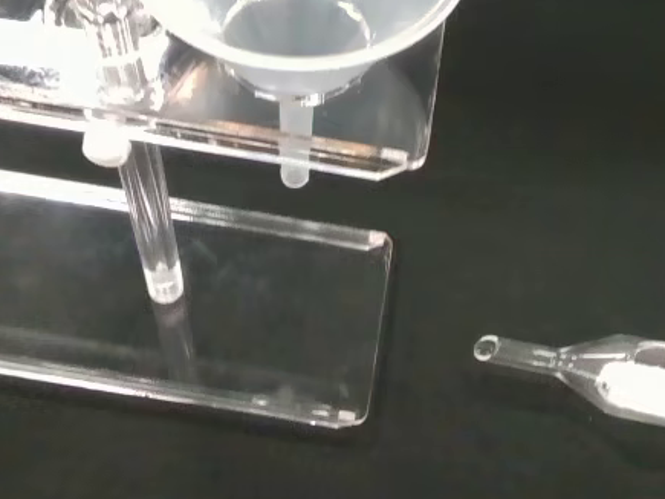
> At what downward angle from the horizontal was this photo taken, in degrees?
60°
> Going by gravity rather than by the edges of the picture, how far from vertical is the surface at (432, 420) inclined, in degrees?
90°
